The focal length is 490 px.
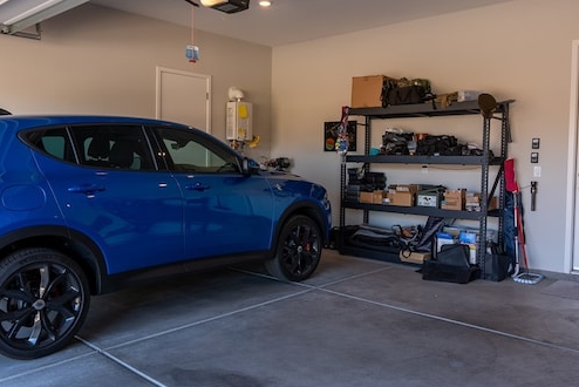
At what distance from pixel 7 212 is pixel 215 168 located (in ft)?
5.49

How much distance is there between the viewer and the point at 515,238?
17.9 feet

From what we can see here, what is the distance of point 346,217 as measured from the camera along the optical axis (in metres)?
7.27

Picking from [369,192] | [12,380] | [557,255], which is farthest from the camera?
[369,192]

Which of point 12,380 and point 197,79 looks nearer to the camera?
point 12,380

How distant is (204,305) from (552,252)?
152 inches

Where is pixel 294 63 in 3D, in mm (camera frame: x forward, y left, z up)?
(7887, -85, 2116)

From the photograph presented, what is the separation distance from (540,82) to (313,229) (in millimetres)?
3047

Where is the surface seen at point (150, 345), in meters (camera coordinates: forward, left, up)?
(3.24, 0.91, -1.00)

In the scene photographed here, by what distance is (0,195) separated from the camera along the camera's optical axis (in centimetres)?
278

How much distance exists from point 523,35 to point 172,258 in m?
4.61

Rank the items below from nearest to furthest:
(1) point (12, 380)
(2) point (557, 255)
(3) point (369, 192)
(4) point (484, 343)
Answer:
1. (1) point (12, 380)
2. (4) point (484, 343)
3. (2) point (557, 255)
4. (3) point (369, 192)

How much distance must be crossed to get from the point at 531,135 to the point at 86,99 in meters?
5.27

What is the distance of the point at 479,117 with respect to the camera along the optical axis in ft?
19.3

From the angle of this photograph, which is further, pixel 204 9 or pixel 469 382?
pixel 204 9

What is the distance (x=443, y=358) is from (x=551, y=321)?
1345 millimetres

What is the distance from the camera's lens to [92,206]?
3181mm

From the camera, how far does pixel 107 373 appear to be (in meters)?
2.81

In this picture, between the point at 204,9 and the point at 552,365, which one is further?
the point at 204,9

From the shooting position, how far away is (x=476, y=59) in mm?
5893

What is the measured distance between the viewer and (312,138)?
7.71 metres

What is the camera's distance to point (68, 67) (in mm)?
5752

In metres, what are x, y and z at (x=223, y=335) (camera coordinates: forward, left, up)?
(3.43, 0.46, -0.99)
